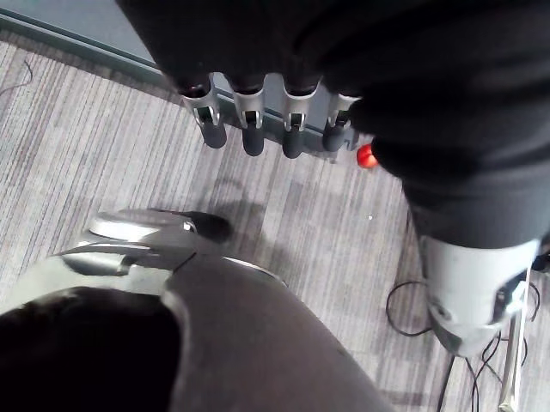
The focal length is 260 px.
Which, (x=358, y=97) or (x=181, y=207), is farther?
(x=181, y=207)

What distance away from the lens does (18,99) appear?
19.25 inches

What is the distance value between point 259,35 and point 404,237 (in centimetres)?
74.8

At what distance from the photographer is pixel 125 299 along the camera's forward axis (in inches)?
5.12

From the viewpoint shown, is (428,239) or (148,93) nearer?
(428,239)

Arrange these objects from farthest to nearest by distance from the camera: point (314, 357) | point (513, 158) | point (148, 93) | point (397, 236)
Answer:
1. point (397, 236)
2. point (148, 93)
3. point (314, 357)
4. point (513, 158)

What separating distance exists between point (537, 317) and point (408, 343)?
0.490 metres

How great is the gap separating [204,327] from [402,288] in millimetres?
719

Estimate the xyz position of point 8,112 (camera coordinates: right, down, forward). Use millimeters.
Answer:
(-517, -192, 483)

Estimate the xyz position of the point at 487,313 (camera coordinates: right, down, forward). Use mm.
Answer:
(72, 35, 92)

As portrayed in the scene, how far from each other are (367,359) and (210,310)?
68.8 centimetres

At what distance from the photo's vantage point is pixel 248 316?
122mm

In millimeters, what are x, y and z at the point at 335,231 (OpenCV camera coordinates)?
(134, 44, 668)

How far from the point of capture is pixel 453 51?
4.7 centimetres

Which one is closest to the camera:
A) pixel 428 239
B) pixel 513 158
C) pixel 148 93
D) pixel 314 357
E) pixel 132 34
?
pixel 513 158

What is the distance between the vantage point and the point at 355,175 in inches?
27.19

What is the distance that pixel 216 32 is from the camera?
0.069m

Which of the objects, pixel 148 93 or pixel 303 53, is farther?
pixel 148 93

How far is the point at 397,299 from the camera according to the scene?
2.327ft

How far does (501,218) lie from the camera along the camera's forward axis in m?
0.068

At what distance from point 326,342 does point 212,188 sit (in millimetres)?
510

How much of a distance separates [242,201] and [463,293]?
54.1 centimetres

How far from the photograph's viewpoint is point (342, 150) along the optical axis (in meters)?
0.684
